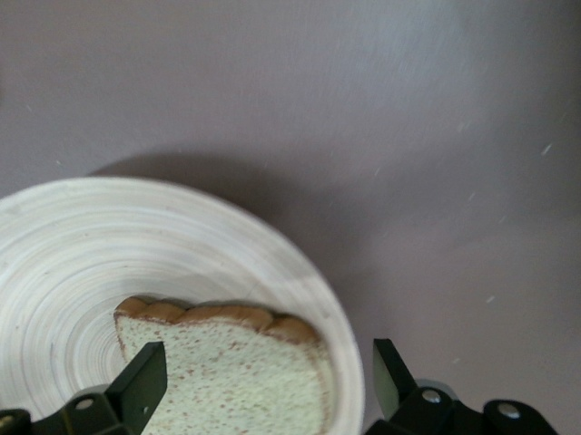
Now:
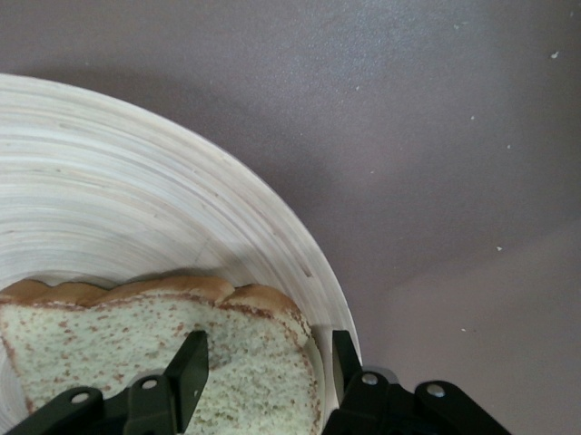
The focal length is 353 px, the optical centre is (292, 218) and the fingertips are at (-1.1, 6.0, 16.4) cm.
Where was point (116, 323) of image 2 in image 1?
[191, 336]
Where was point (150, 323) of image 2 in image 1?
[214, 339]
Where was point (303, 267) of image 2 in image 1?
[323, 311]
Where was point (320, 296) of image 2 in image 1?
[335, 330]
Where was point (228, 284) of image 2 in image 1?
[269, 315]
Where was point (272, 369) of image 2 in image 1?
[296, 380]
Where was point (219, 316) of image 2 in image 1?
[261, 340]
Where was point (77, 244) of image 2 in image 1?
[167, 277]
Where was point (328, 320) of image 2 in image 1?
[340, 347]
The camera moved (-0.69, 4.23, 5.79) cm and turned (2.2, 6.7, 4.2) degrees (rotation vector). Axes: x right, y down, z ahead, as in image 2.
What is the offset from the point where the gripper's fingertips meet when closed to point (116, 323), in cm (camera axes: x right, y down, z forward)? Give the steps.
Same point in image 1: (191, 336)
Lens distortion: small
Corrected for the turn = (191, 336) rotated by (-2.2, -6.7, -4.2) degrees = (153, 366)
Disparity in y = 366 - 323 = 43 px
Pixels from centre = 366 - 218 = 148 px
Depth = (focal length · move down - pixels from centre · move ahead) / disparity = (353 · 4.23 - 148 · 5.79) / 43 = (1493.19 - 856.92) / 43 = 636.27 / 43 = 14.8 cm
Right of the camera = (x - centre x) · depth / focal length = (116 - 292) · 14.8 / 353 = -7.4 cm
Down from the camera = (y - centre y) · depth / focal length = (323 - 218) · 14.8 / 353 = 4.4 cm
From the fingertips = (right, down, depth) - fingertips = (-7.4, 4.4, 14.8) - (-1.1, 6.0, 16.4) = (-6.3, -1.6, -1.6) cm
Is that point where the fingertips would close? no
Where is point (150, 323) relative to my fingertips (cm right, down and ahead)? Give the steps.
Same point in image 1: (214, 339)
Lens distortion: small
Corrected for the turn = (214, 339) rotated by (-2.2, -6.7, -4.2) degrees = (178, 366)
Disparity in y = 366 - 323 = 43 px
Pixels from centre = 366 - 218 = 148 px
Depth = (focal length · move down - pixels from centre · move ahead) / disparity = (353 · 4.23 - 148 · 5.79) / 43 = (1493.19 - 856.92) / 43 = 636.27 / 43 = 14.8 cm
Right of the camera = (x - centre x) · depth / focal length = (150 - 292) · 14.8 / 353 = -6.0 cm
Down from the camera = (y - centre y) · depth / focal length = (323 - 218) · 14.8 / 353 = 4.4 cm
From the fingertips = (right, down, depth) - fingertips = (-6.0, 4.4, 14.8) - (-1.1, 6.0, 16.4) = (-4.9, -1.6, -1.6) cm
Is that point where the fingertips would close? maybe
